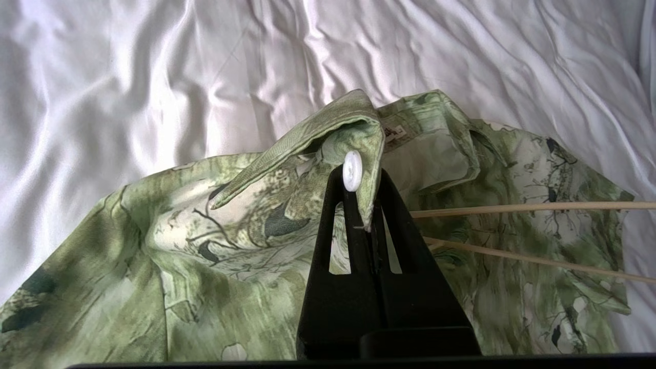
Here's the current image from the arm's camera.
The actual distance between the shirt located at 169,266 and the spot at 108,57 is close to 199 mm.
The camera sees the shirt located at 169,266 at a depth of 242 mm.
The spot at 289,38 is at a depth of 352 mm.
From the lens, the spot at 108,57 is about 294 mm away.
The image puts the spot at 583,25 at a depth of 491 mm.
The z-distance from the camera to the spot at 632,166 is 468 mm.
Taking depth into account, the spot at 557,335 and the spot at 289,38 are 432 mm apart.
